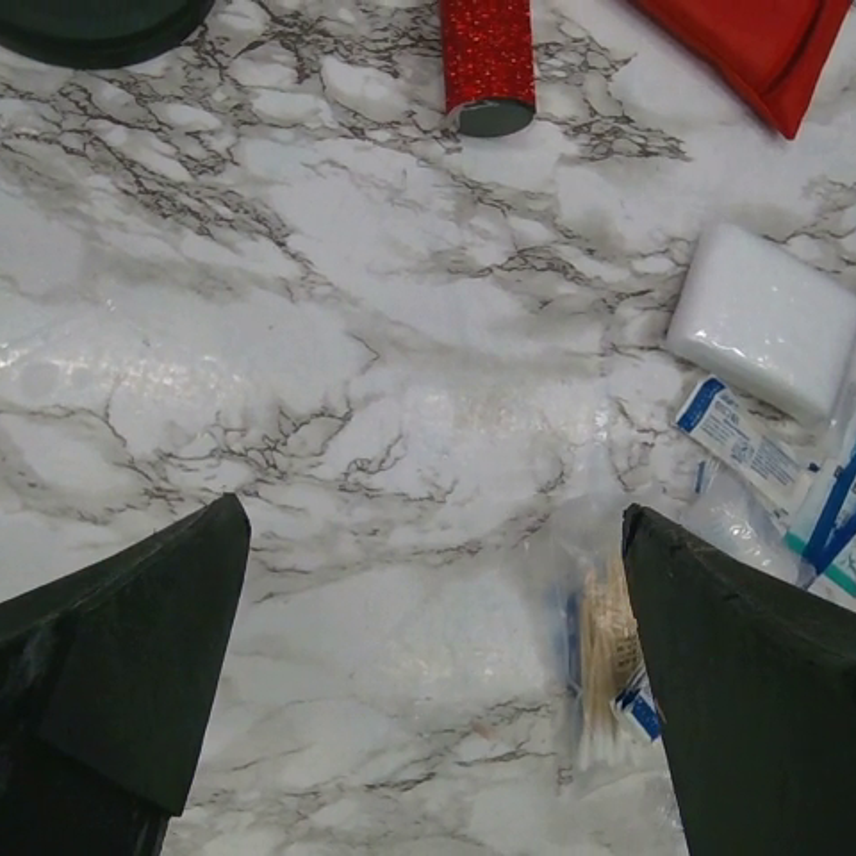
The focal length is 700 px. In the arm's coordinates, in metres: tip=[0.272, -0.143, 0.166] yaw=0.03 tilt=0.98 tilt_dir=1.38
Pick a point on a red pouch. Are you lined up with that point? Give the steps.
Red pouch: pixel (769, 45)
Going straight down, the gripper lands at: (329, 505)
Offset right in the image ≈ 0.207 m
Offset up in the image ≈ 0.222 m
Image right, in the arm's axes = (cos(yaw), sin(yaw)) = (cos(0.03), sin(0.03)) = (1.000, 0.030)
Image up, in the arm's axes = (-sin(yaw), cos(yaw)) = (-0.030, 1.000)
Move = offset right × image right + offset up × image up = 0.207 × (1.000, 0.030) + 0.222 × (-0.030, 1.000) = (0.200, 0.228) m
Goal = tip + move = (0.272, -0.143) + (0.200, 0.228) = (0.472, 0.085) m
Distance to move = √(0.200² + 0.228²) = 0.303 m
Lined up (within 0.02 m)? 0.303 ≥ 0.02, so no
